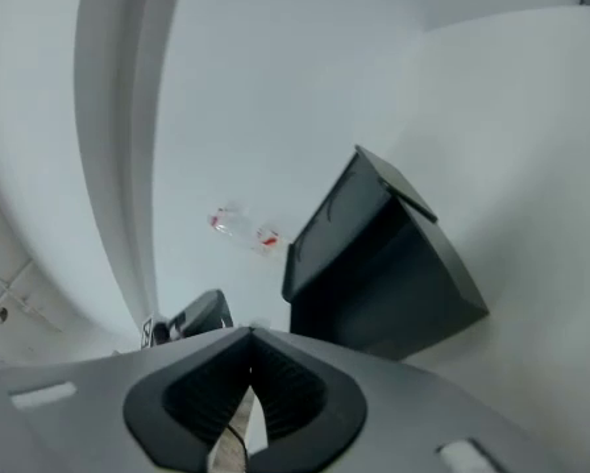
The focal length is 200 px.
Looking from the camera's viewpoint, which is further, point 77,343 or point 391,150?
point 77,343

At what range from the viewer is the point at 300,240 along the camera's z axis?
412 millimetres

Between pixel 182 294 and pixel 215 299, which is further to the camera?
pixel 182 294

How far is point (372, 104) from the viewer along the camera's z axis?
0.418 m

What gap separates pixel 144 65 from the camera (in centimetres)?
32.2

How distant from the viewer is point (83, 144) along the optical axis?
1.053 ft

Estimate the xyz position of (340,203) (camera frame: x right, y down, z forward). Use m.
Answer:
(0.070, -0.050, 0.305)

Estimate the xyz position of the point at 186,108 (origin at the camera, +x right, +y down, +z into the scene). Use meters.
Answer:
(-0.271, -0.342, 0.416)

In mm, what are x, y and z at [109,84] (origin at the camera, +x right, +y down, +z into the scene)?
(-480, -428, 312)

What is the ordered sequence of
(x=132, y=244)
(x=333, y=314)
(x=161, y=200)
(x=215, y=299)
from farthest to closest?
(x=132, y=244)
(x=161, y=200)
(x=333, y=314)
(x=215, y=299)

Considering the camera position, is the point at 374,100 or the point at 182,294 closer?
the point at 374,100

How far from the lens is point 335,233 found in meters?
0.283

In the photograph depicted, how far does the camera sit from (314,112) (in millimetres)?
437

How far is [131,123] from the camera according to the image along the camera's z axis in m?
0.423

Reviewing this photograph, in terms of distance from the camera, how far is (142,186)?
572 mm

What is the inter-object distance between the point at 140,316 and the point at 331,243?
5.427 feet

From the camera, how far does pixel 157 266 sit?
870 mm

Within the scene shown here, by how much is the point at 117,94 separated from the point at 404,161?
2.450ft

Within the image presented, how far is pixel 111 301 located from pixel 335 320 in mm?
1472

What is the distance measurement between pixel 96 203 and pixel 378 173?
0.799 meters

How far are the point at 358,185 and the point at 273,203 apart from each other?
370 mm

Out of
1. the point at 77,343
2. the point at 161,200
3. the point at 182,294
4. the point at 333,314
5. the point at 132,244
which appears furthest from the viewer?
the point at 77,343

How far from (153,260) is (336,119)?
3.257 ft
